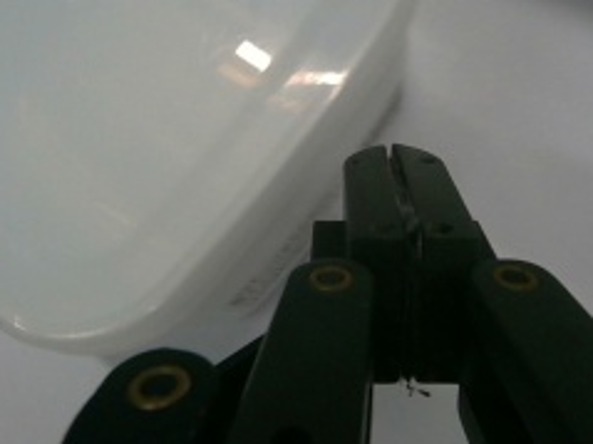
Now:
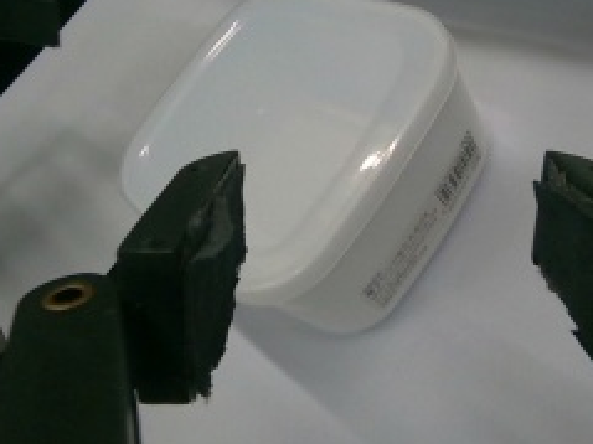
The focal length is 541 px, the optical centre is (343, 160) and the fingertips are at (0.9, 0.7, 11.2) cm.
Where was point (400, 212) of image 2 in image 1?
[299, 202]
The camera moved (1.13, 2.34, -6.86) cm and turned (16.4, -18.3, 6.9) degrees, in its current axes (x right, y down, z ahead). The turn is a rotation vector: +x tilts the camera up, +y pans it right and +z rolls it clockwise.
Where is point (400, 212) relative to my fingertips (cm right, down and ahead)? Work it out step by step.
Same point in image 1: (299, 202)
Lens distortion: small
With the camera's turn undone = (299, 202) rotated by (-16.4, 18.3, -6.9) degrees = (494, 365)
Parallax in y = 365 - 212 = 153 px
Pixels from centre = 365 - 160 = 205 px
Depth = (focal length × move down - pixels from centre × move ahead) / parallax = (541 × 2.34 - 205 × (-6.86)) / 153 = (1265.94 - (-1406.3)) / 153 = 2672.24 / 153 = 17.5 cm
Right of the camera = (x - centre x) × depth / focal length = (400 - 343) × 17.5 / 541 = 1.8 cm
Down from the camera = (y - centre y) × depth / focal length = (212 - 160) × 17.5 / 541 = 1.7 cm
From the fingertips = (right, down, depth) - fingertips = (1.8, 1.7, 17.5) - (0.9, 0.7, 11.2) = (0.9, 1.0, 6.3) cm
Would the fingertips close on that exact spot? no
